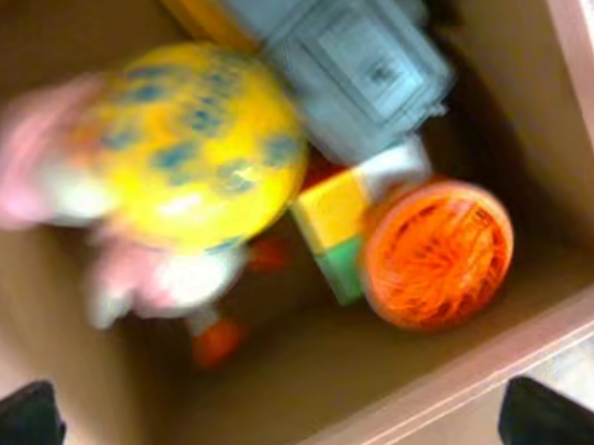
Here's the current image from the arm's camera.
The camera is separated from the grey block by 14 cm.
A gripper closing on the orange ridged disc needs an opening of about 5 cm.
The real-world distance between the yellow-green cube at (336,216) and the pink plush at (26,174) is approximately 11 cm.
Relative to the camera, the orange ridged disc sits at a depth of 17 cm.
